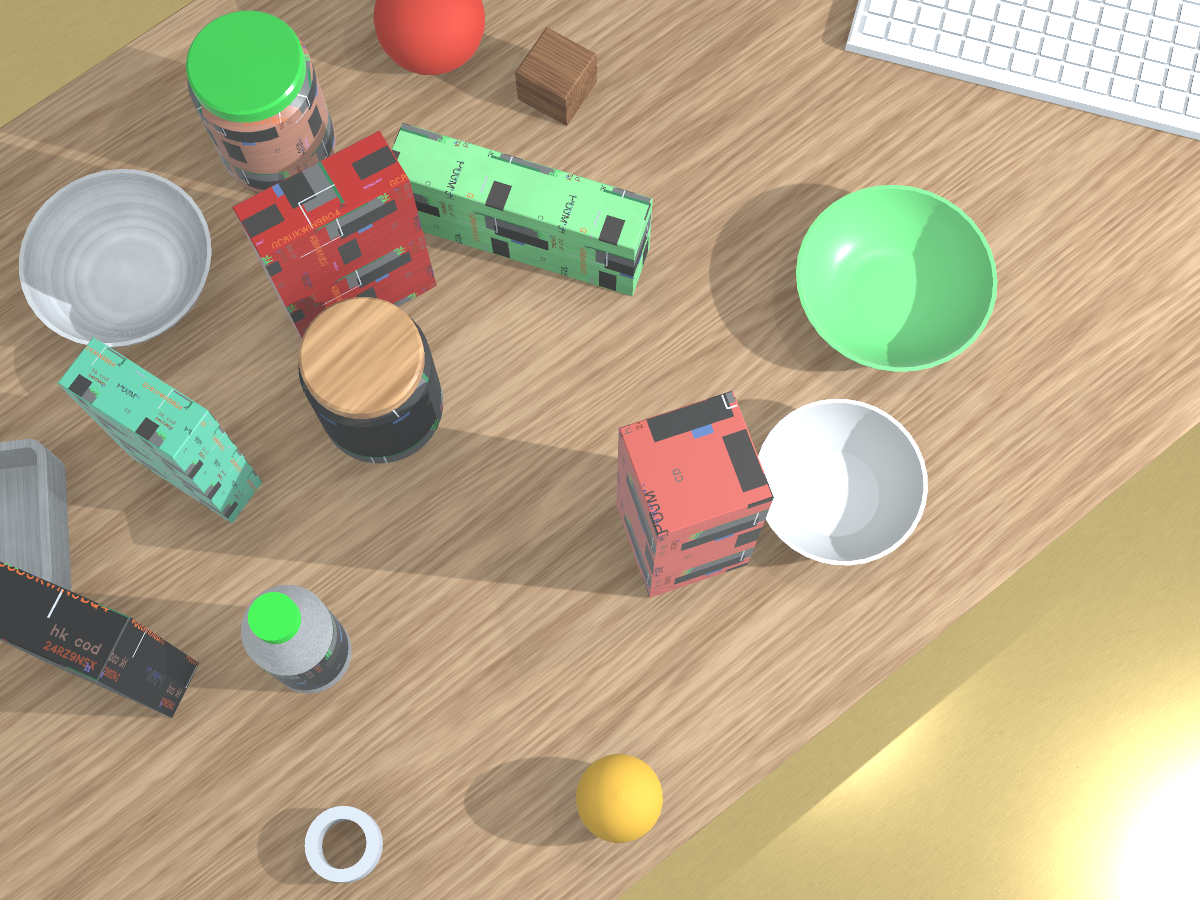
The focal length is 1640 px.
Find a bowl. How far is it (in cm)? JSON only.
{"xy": [843, 481], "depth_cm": 115.1}
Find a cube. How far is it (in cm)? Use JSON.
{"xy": [556, 76], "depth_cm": 119.7}
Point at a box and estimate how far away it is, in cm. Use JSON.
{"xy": [161, 429], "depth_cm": 99.4}
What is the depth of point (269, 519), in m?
1.149
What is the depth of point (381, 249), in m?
1.094
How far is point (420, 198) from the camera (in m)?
1.150
